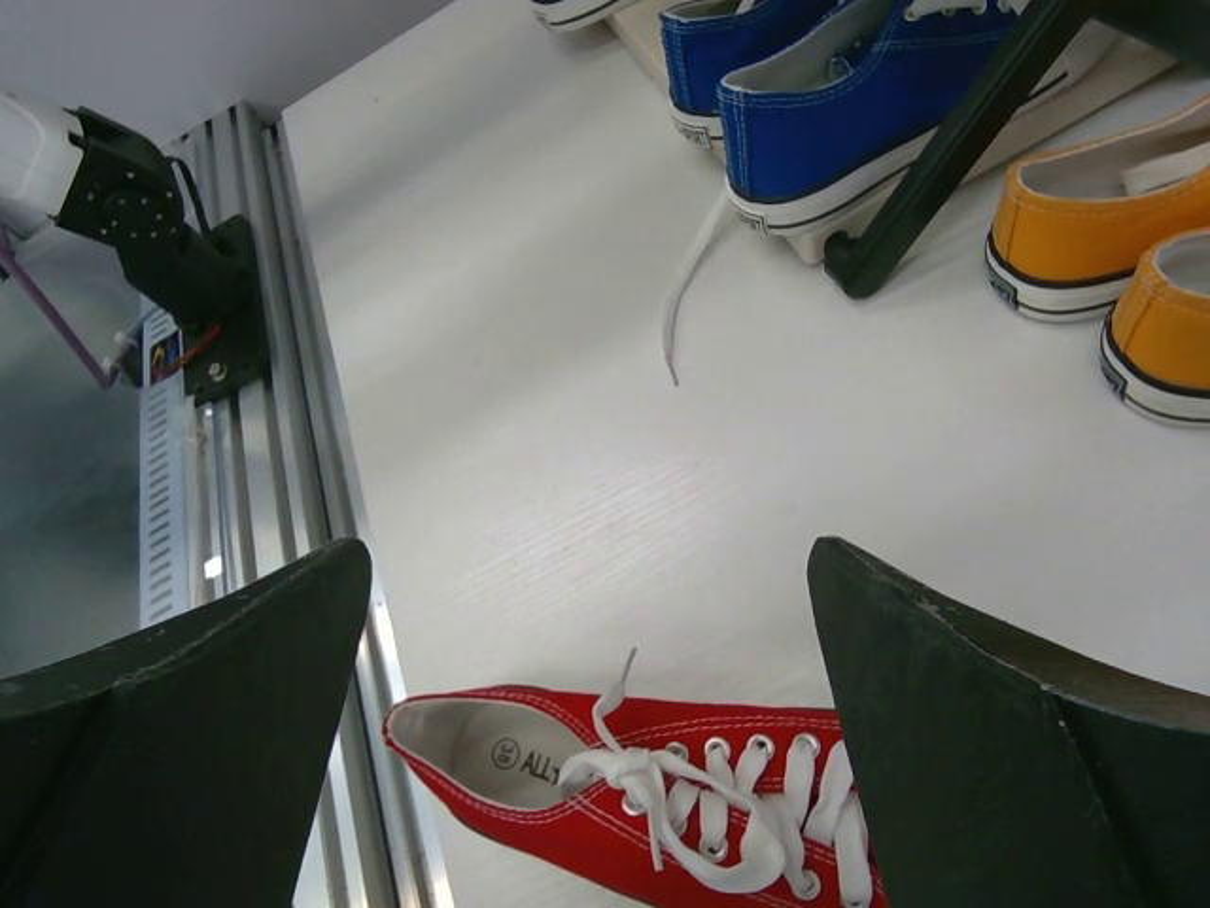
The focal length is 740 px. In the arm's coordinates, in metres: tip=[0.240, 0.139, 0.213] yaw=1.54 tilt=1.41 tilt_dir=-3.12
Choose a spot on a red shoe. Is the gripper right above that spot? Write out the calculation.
Red shoe: pixel (526, 765)
Spot straight below the gripper: (721, 712)
Error right in the image ~ -0.093 m
Error up in the image ~ -0.010 m
Image right, in the arm's axes = (cos(yaw), sin(yaw)) = (cos(1.54), sin(1.54)) = (0.031, 1.000)
Image up, in the arm's axes = (-sin(yaw), cos(yaw)) = (-1.000, 0.031)
Move = error right * image right + error up * image up = -0.093 * (0.031, 1.000) + (-0.010) * (-1.000, 0.031) = (0.007, -0.093) m
Target = tip + move = (0.240, 0.139) + (0.007, -0.093) = (0.247, 0.046) m
Length of the move = sqrt(0.007**2 + (-0.093)**2) = 0.093 m
Lined up (within 0.02 m)? 0.093 >= 0.02, so no
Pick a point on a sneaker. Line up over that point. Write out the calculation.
Sneaker: pixel (1158, 331)
Spot straight below the gripper: (721, 712)
Error right in the image ~ 0.183 m
Error up in the image ~ 0.127 m
Image right, in the arm's axes = (cos(yaw), sin(yaw)) = (cos(1.54), sin(1.54)) = (0.031, 1.000)
Image up, in the arm's axes = (-sin(yaw), cos(yaw)) = (-1.000, 0.031)
Move = error right * image right + error up * image up = 0.183 * (0.031, 1.000) + 0.127 * (-1.000, 0.031) = (-0.121, 0.187) m
Target = tip + move = (0.240, 0.139) + (-0.121, 0.187) = (0.119, 0.326) m
Length of the move = sqrt((-0.121)**2 + 0.187**2) = 0.223 m
Lined up before the move (within 0.02 m)? 0.223 >= 0.02, so no
